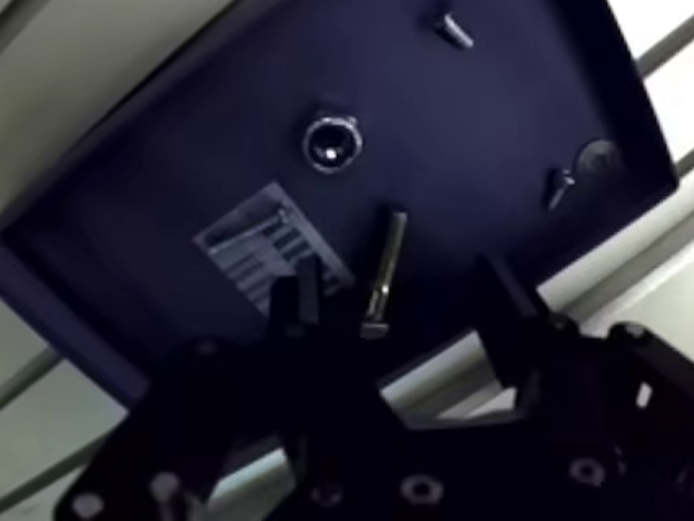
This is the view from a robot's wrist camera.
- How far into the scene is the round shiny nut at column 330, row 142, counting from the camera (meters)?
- 0.193m, roughly.
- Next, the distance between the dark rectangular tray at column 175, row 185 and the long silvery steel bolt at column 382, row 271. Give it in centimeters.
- It's about 7.6cm.
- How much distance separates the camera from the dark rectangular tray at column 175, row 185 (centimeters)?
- Close to 20.5cm.
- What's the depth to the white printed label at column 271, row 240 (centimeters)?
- Its depth is about 21.6cm.
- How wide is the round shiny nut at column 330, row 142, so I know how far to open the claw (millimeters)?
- 18mm or so.
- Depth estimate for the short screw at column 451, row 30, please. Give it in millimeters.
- It's roughly 177mm from the lens.
